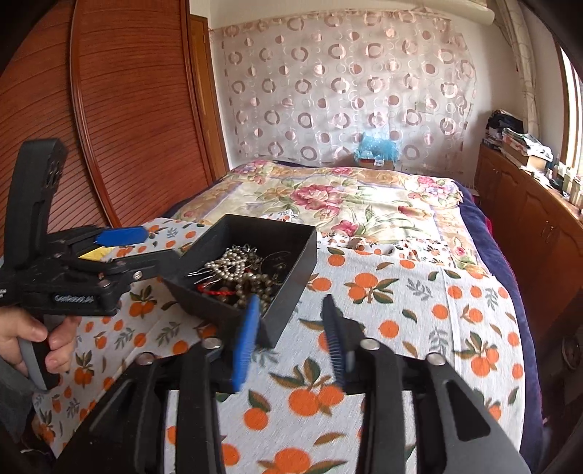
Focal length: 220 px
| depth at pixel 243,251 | 0.294 m |
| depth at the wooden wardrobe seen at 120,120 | 0.641 m |
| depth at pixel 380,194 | 1.030 m |
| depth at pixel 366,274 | 0.258 m |
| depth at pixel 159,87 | 0.767 m |
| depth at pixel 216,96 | 1.825 m |
